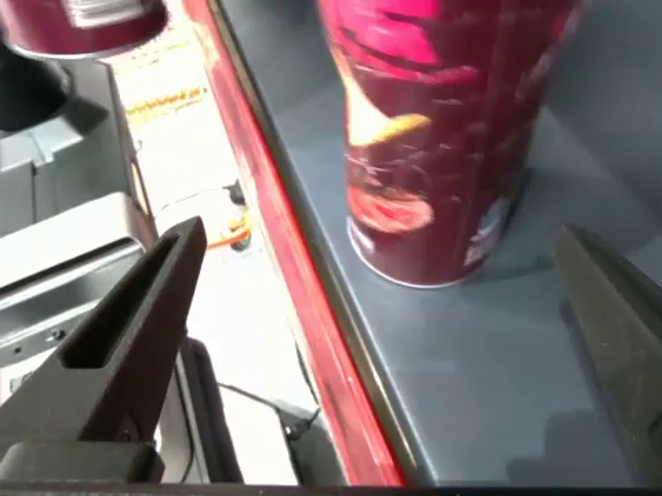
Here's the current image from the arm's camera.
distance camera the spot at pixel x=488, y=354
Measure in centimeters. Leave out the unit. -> 16.4
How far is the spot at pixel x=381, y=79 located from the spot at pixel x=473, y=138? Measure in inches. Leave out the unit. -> 1.1
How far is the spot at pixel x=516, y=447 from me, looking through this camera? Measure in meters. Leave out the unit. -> 0.147
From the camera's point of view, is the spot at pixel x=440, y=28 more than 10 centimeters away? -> Nope
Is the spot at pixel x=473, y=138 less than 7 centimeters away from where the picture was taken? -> Nope
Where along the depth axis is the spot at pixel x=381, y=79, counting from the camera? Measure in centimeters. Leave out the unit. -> 10.1
